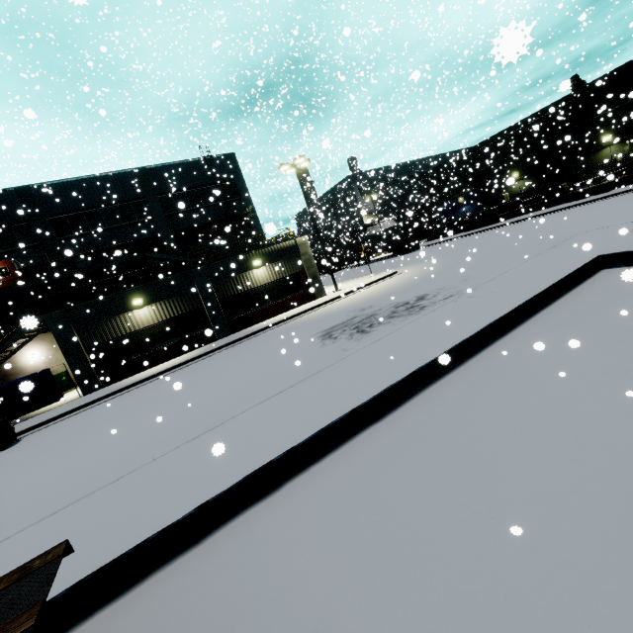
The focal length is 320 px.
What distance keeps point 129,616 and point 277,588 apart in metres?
1.88

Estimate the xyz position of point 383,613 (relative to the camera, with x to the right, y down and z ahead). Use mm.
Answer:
(592, 2637, 2809)

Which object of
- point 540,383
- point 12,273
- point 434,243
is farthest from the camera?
point 434,243

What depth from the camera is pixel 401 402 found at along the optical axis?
20.4 ft

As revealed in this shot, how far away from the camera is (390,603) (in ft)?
9.44

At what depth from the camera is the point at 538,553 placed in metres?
2.85

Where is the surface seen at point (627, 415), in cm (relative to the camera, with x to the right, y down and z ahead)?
(394, 126, 400)

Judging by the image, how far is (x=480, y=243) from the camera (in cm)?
2500

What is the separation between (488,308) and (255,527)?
24.4ft

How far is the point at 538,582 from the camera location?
264 centimetres

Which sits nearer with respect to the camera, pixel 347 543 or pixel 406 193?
pixel 347 543

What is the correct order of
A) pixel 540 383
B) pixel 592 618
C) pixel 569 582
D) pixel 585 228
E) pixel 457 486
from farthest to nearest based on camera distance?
pixel 585 228 → pixel 540 383 → pixel 457 486 → pixel 569 582 → pixel 592 618

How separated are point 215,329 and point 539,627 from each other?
2079 centimetres

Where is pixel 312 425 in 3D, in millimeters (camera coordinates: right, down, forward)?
(-78, 1910, 5531)

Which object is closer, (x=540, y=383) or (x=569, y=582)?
(x=569, y=582)

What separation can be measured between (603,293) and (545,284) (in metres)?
1.23

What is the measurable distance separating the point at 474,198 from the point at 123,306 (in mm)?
49847

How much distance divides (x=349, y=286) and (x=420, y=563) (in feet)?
74.7

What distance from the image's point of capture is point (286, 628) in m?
2.97

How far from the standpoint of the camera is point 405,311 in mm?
12367

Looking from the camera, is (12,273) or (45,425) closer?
(45,425)

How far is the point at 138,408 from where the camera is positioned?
39.2ft

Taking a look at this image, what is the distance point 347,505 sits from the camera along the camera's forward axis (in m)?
4.14
